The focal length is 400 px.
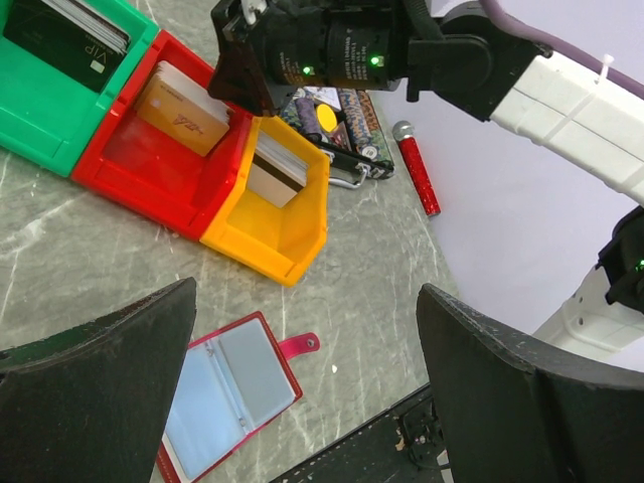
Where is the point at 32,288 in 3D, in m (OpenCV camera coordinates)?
(-0.221, 0.034, 0.298)

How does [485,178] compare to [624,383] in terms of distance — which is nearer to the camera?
[624,383]

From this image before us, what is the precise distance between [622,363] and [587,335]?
0.392m

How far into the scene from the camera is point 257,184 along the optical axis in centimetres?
49.7

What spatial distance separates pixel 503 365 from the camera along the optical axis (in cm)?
7.8

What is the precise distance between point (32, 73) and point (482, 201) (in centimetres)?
75.2

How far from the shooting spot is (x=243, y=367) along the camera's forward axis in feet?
1.268

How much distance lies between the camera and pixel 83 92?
39.3cm

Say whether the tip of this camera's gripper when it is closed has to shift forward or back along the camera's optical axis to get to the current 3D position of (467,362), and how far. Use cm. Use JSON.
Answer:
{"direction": "back", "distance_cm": 5.2}

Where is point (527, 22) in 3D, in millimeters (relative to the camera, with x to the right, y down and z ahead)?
(393, -420, 739)

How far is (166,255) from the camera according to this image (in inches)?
15.27

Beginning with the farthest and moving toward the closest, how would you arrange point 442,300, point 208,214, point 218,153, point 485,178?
point 485,178
point 218,153
point 208,214
point 442,300

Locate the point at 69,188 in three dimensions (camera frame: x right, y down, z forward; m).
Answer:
(-0.224, -0.050, 0.348)

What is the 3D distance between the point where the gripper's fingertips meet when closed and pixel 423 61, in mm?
195

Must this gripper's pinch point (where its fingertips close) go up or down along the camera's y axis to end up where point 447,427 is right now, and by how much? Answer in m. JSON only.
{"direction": "down", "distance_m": 0.035}

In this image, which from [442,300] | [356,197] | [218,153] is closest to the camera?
[442,300]

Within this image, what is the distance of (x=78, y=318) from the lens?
31.2 cm

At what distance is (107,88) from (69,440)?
326 mm

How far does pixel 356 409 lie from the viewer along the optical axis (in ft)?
1.579

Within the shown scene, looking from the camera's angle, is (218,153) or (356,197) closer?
(218,153)

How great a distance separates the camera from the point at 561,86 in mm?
256

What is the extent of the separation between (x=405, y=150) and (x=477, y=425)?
2.796 feet

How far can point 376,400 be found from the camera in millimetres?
511

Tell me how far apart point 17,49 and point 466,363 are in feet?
1.527

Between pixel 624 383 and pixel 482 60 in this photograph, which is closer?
pixel 624 383

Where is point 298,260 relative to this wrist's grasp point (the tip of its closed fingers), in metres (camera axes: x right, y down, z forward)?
(-0.019, 0.001, 0.300)

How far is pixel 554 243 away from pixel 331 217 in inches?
17.01
